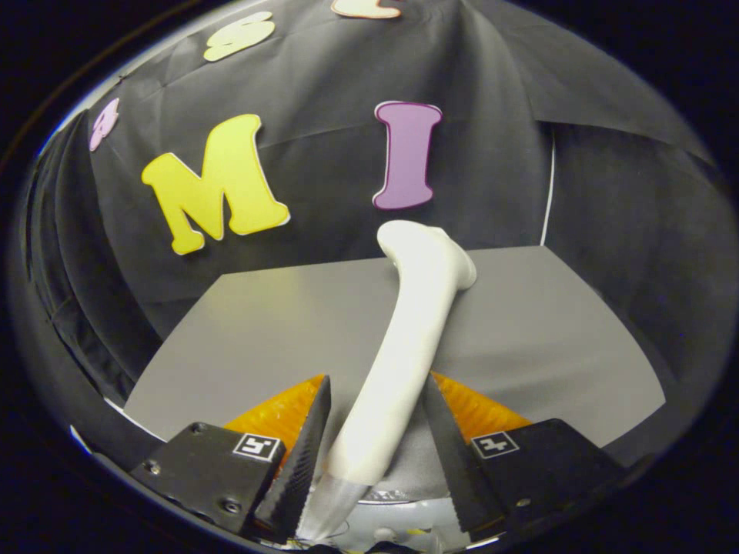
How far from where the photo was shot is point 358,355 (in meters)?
0.192

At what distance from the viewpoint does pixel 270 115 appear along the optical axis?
36.6 cm

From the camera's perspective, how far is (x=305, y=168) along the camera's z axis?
0.452 meters

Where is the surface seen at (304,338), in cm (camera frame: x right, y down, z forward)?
(-6.0, 6.5, 21.7)

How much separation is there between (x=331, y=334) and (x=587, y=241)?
1.689 feet

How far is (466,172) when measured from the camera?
17.66 inches

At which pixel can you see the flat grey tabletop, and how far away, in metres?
(249, 338), 0.226 metres

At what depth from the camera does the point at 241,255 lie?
0.554 m

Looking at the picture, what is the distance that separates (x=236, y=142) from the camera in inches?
15.45

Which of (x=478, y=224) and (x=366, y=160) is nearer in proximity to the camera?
(x=366, y=160)

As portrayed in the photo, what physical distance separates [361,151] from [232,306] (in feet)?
1.304

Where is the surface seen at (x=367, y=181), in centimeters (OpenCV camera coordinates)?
(-0.5, -22.7, 47.9)

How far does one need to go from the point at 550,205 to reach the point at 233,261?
0.786 metres

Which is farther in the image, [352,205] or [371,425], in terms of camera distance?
[352,205]

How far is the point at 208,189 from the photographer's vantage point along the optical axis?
0.441m

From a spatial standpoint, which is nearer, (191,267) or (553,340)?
(553,340)

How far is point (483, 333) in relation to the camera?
0.613ft

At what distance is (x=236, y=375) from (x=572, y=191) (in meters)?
0.641
